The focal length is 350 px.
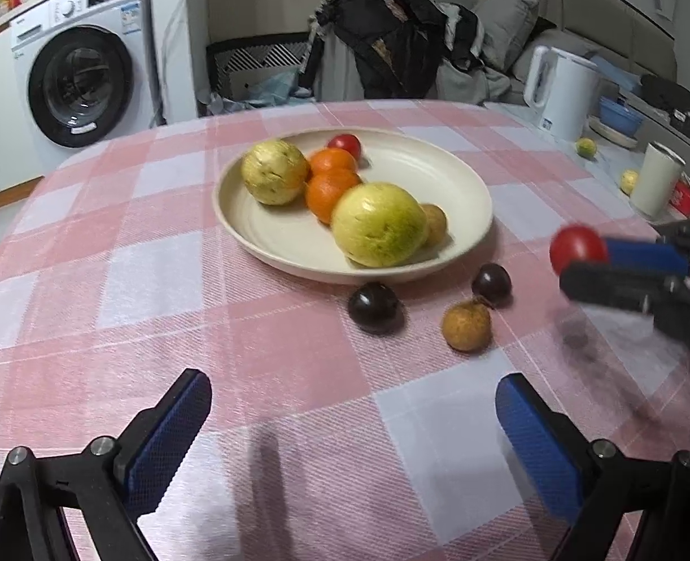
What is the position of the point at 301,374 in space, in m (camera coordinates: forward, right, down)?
(0.160, -0.021, 0.045)

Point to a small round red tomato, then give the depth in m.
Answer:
(576, 247), 0.124 m

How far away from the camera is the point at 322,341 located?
0.569 ft

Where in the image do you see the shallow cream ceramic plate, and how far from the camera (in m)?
[469, 173], 0.254 m

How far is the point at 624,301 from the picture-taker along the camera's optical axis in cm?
9.8

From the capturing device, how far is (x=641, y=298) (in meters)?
0.09

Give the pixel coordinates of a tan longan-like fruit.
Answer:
[466,326]

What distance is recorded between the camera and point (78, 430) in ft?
0.41

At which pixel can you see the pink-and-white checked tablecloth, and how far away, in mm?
(79, 269), 203 mm

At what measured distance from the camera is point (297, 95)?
1471 mm

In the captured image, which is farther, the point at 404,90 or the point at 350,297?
the point at 404,90

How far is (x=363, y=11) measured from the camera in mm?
791

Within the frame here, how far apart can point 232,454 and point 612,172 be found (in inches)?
32.98

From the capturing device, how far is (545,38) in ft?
3.50

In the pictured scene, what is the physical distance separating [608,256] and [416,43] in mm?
996

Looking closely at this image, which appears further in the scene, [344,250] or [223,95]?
[223,95]

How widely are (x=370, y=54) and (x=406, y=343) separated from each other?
36.45 inches

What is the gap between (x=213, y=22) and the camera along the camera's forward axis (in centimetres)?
120.1

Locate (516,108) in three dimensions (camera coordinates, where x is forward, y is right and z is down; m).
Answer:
(0.800, 0.479, -0.481)

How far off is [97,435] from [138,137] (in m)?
0.40

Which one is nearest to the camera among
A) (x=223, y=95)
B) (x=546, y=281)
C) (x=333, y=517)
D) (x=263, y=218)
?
(x=333, y=517)
